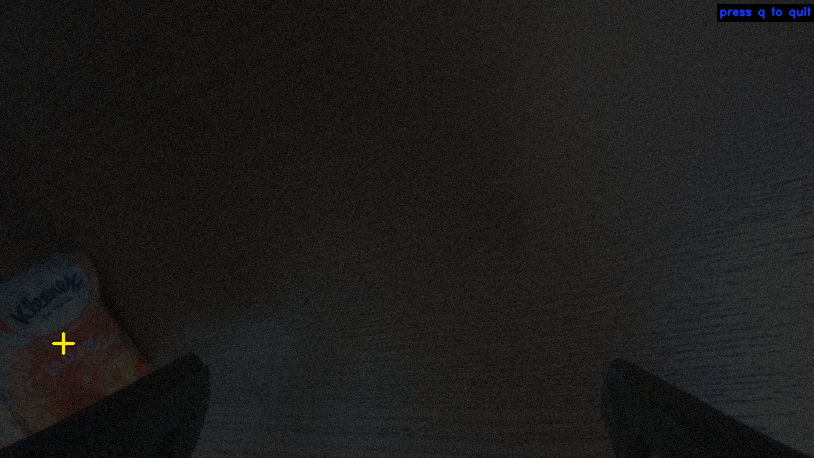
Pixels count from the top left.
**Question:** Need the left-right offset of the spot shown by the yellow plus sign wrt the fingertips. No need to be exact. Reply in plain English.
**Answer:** My estimate is 153 mm to the left.

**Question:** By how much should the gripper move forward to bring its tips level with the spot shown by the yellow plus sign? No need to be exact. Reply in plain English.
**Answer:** 72 mm in the pointing direction.

